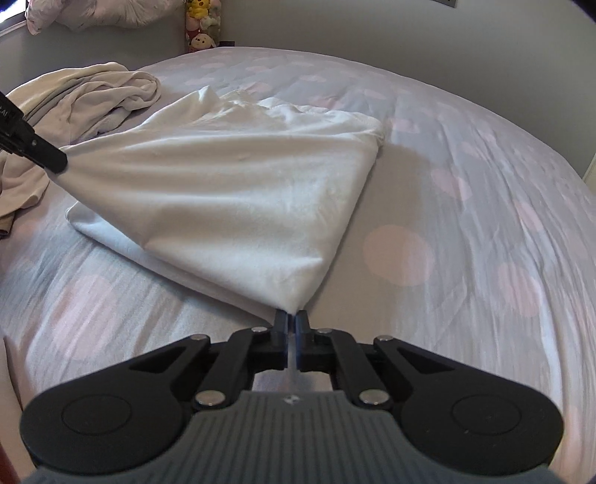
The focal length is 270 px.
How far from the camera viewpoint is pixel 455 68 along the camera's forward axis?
1254 mm

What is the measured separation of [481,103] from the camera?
4.336 ft

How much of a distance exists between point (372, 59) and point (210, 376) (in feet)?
6.35

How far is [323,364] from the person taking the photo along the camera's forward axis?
87 mm

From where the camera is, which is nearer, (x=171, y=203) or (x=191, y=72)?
(x=171, y=203)

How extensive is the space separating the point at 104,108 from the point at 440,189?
19.89 inches

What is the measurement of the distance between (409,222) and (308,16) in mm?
1868

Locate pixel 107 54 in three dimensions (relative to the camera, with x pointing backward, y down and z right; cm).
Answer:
(-103.5, -113.8, -108.4)

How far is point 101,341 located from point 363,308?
184 millimetres

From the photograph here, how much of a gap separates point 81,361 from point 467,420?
0.21 metres

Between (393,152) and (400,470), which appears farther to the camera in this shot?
(393,152)

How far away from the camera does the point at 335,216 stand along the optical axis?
0.18m

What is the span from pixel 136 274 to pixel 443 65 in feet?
6.33

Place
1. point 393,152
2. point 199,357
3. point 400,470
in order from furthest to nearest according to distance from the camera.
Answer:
1. point 393,152
2. point 199,357
3. point 400,470

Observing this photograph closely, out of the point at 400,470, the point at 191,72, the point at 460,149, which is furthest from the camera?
the point at 191,72

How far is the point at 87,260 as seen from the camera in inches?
7.48

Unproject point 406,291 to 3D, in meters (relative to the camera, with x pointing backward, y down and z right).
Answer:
(-0.198, 0.032, 0.086)

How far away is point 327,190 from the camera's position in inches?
7.78

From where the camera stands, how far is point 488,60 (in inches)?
43.63

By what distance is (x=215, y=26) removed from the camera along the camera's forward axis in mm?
1497

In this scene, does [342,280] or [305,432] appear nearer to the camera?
[305,432]

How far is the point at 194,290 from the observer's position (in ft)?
0.56

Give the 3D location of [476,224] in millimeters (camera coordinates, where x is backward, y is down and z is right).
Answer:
(-265, -28, 208)
